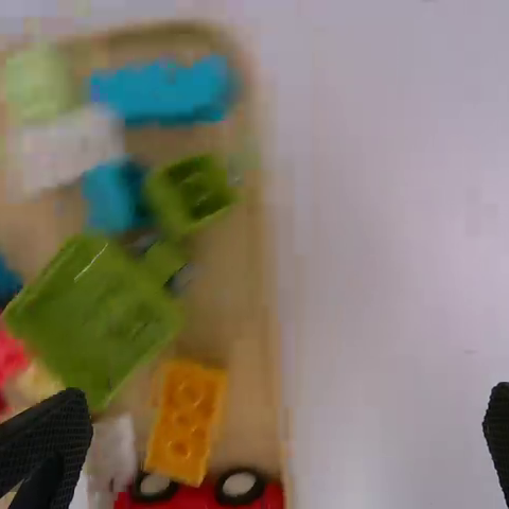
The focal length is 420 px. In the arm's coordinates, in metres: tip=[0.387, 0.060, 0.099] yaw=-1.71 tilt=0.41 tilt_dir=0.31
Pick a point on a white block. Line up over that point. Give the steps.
White block: pixel (52, 153)
Where the gripper would land: (333, 302)
Error right in the image ≈ -0.145 m
Error up in the image ≈ 0.080 m
Image right, in the arm's axes = (cos(yaw), sin(yaw)) = (cos(-1.71), sin(-1.71)) = (-0.139, -0.990)
Image up, in the arm's axes = (-sin(yaw), cos(yaw)) = (0.990, -0.139)
Move = error right × image right + error up × image up = -0.145 × (-0.139, -0.990) + 0.080 × (0.990, -0.139) = (0.099, 0.132) m
Target = tip + move = (0.387, 0.060) + (0.099, 0.132) = (0.486, 0.192) m
Length of the move = √(0.099² + 0.132²) = 0.165 m
Already lined up (within 0.02 m)? 0.165 ≥ 0.02, so no
